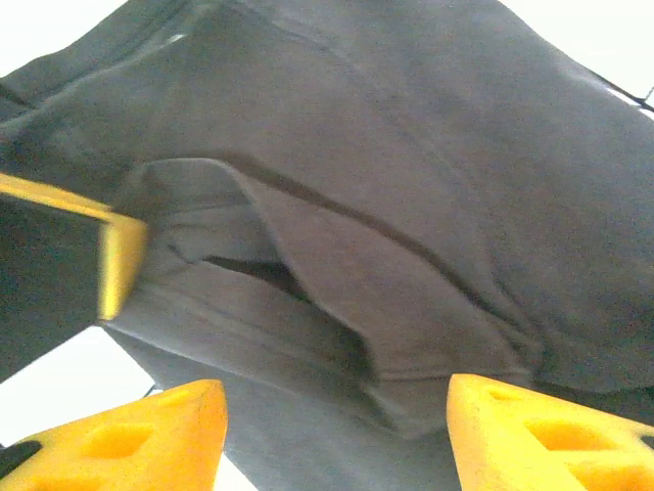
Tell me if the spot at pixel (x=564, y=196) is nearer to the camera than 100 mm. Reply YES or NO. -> NO.
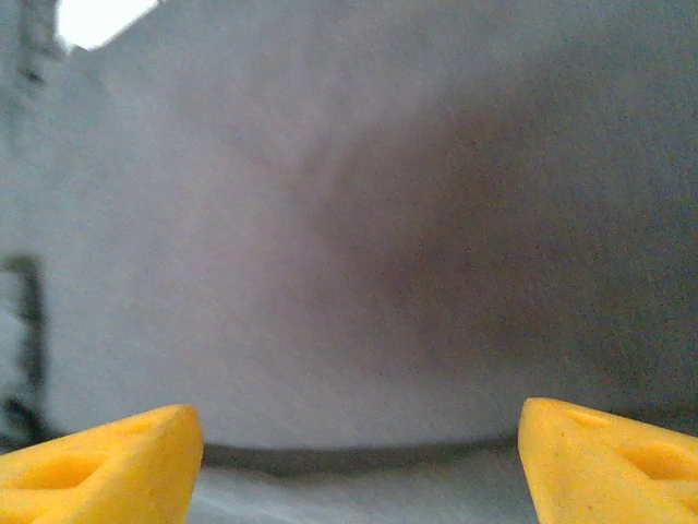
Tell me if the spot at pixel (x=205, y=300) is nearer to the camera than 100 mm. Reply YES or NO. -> NO.
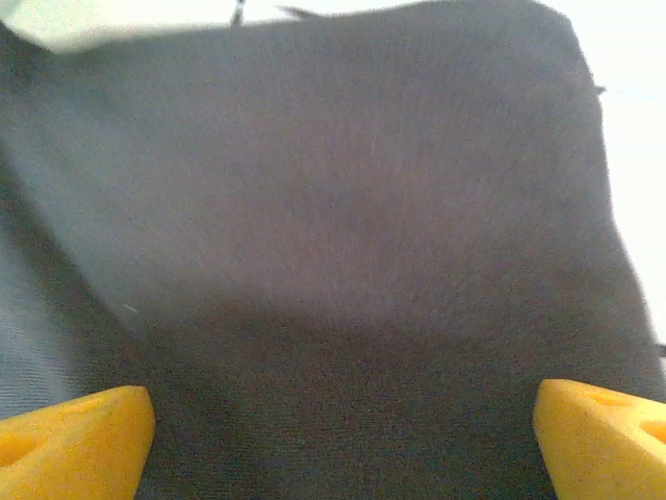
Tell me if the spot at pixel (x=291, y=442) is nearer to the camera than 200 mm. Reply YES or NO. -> YES.
